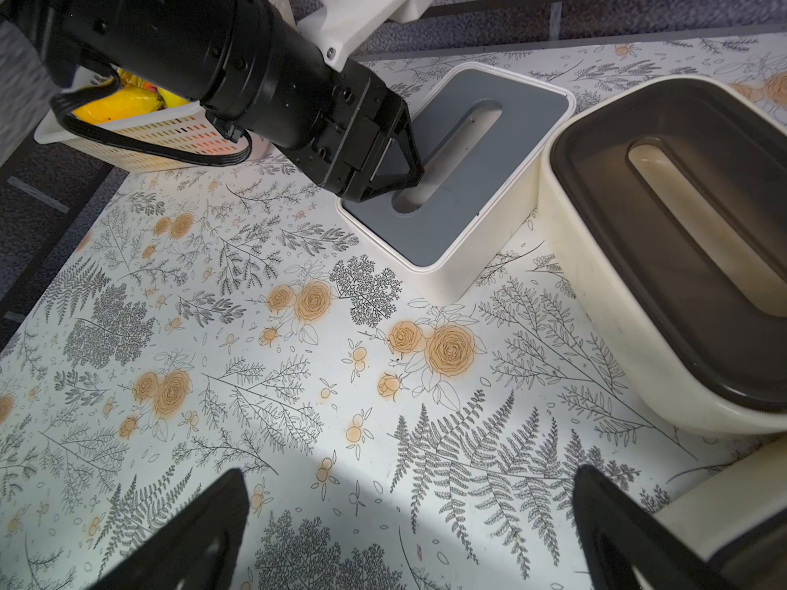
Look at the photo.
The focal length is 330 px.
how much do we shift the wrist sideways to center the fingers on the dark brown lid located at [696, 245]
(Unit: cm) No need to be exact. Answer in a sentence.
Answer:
The sideways correction needed to align the end effector with the dark brown lid located at [696, 245] is 15 cm right.
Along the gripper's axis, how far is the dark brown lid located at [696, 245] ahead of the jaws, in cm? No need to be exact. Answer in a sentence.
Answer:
The fingertips would come level with the dark brown lid located at [696, 245] after a forward move of 11 cm.
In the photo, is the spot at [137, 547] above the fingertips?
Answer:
No.
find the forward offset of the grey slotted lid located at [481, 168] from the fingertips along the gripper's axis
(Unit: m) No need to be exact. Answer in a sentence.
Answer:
Depth-wise, along the approach, the grey slotted lid located at [481, 168] lies in front of the fingers by 0.20 m.
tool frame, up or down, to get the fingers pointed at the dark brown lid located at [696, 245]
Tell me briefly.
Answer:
It's up.
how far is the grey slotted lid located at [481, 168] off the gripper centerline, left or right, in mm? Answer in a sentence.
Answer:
The arm's lateral step to align the jaws with the grey slotted lid located at [481, 168] is 54 mm right.
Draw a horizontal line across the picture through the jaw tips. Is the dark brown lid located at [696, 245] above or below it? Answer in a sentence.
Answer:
In the picture, the dark brown lid located at [696, 245] is above the jaw tips.
